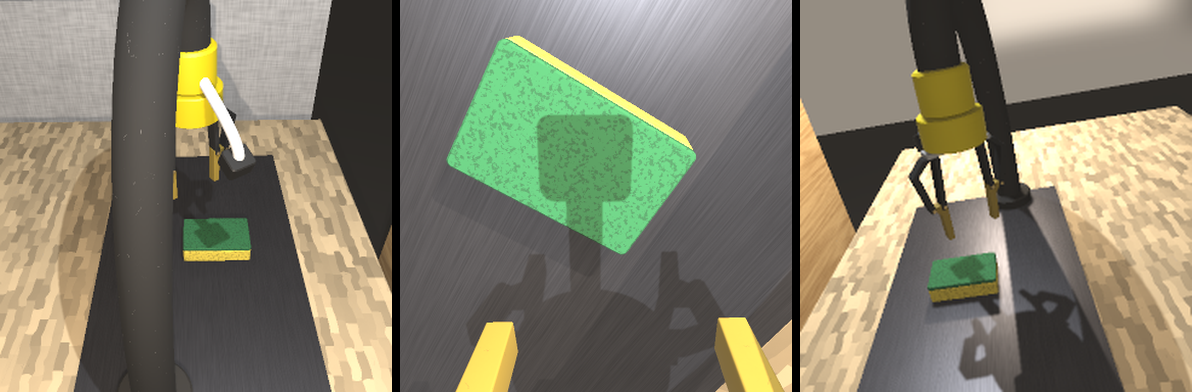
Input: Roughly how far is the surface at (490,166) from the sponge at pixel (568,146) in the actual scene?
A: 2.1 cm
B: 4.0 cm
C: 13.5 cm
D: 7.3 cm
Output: B
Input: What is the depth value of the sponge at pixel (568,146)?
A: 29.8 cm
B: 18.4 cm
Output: B
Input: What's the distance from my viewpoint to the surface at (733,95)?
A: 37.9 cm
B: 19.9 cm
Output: B
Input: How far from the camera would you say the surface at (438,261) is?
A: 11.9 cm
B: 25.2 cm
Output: B
